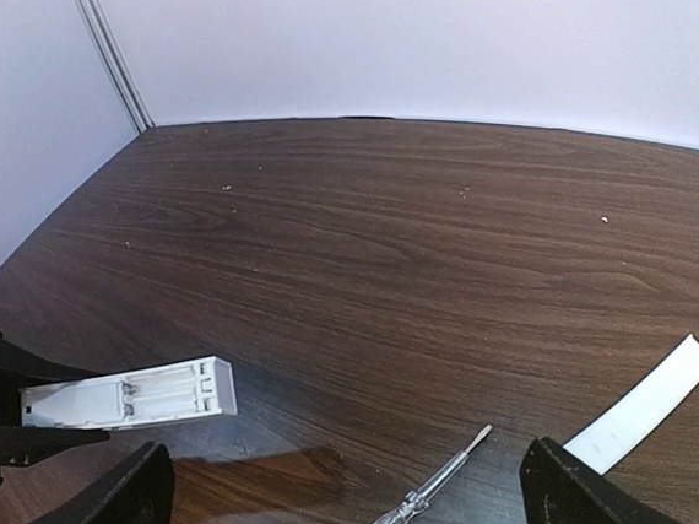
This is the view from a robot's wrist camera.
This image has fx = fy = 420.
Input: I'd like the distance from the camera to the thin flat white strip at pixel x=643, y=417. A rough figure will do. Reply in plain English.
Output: Along the camera's viewing axis, the thin flat white strip at pixel x=643, y=417 is 20 cm out.
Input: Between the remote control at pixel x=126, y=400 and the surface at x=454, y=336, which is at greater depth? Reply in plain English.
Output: Depth comparison of the remote control at pixel x=126, y=400 and the surface at x=454, y=336: the farther is the surface at x=454, y=336.
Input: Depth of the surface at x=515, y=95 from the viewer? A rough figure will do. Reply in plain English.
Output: The range from the camera to the surface at x=515, y=95 is 46 cm.
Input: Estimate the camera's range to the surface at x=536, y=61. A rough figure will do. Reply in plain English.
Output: In camera coordinates, the surface at x=536, y=61 has a depth of 42 cm.
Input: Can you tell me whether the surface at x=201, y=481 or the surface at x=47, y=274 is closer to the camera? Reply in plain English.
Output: Of the surface at x=47, y=274 and the surface at x=201, y=481, the one nearer the lens is the surface at x=201, y=481.
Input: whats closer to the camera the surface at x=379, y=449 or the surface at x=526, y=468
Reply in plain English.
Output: Between the surface at x=379, y=449 and the surface at x=526, y=468, the one more in the foreground is the surface at x=526, y=468.
